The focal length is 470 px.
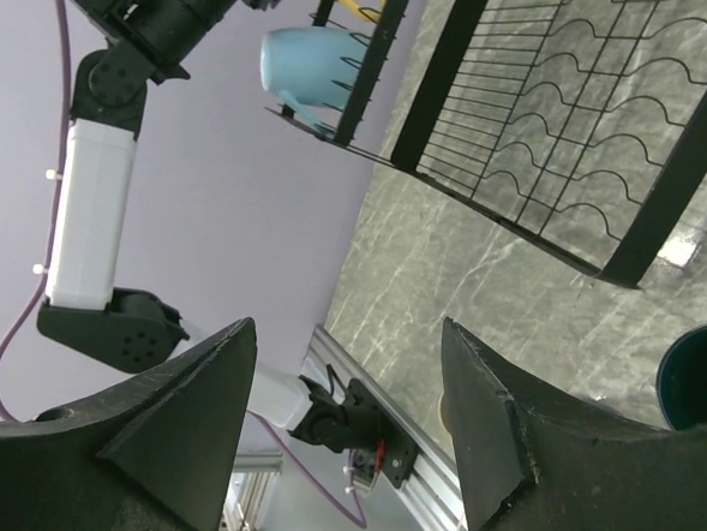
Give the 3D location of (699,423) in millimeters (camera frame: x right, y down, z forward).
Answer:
(236, 108, 312)

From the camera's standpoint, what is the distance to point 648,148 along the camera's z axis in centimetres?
41.9

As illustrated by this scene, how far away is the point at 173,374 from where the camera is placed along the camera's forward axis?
0.097 meters

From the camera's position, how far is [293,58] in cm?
46.6

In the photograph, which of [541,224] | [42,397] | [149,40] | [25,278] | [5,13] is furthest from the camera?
[42,397]

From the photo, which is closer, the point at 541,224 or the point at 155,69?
the point at 155,69

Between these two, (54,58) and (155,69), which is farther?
(54,58)

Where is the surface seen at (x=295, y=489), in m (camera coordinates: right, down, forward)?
(-0.111, 0.431, 0.899)

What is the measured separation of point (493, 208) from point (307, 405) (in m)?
0.347

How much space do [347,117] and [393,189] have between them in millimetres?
383

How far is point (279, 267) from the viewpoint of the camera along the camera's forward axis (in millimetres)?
887

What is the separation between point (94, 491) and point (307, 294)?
2.841 feet

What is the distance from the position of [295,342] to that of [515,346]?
0.520 metres

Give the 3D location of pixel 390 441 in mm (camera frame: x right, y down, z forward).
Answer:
(53, 250, 664)

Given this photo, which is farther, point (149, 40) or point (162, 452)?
point (149, 40)

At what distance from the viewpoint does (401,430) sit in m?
0.648

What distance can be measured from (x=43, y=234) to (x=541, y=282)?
707mm

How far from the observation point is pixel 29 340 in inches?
29.64

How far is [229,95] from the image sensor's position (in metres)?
0.770

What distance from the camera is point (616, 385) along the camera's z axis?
416 mm

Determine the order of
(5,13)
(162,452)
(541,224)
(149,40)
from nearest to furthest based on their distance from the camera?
(162,452), (149,40), (541,224), (5,13)

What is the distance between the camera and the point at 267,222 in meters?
0.853

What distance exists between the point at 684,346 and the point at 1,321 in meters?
0.865
